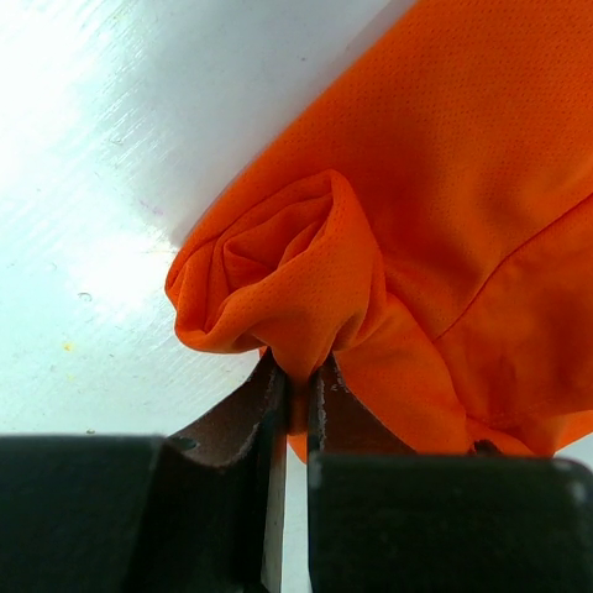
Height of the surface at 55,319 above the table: 0 mm
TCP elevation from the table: 25 mm
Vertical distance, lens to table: 130 mm
